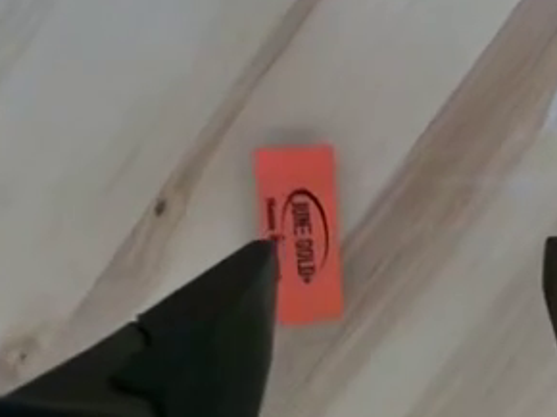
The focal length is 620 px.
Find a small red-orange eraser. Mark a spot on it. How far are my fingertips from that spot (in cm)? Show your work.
Where the fingertips would meet: pixel (406, 259), depth ≈ 11.0 cm
Small red-orange eraser: pixel (294, 170), depth ≈ 15.8 cm
Forward = object depth − fingertip depth = 15.8 − 11.0 = 4.8 cm
Right of the fingertips ≈ -2.4 cm
Down from the fingertips ≈ -1.4 cm
Straight-line distance = √(forward² + right² + down²) = √(4.8² + (-2.4)² + (-1.4)²) = 5.5 cm
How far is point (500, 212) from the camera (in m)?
0.176
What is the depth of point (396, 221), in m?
0.172
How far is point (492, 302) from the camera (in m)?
0.181
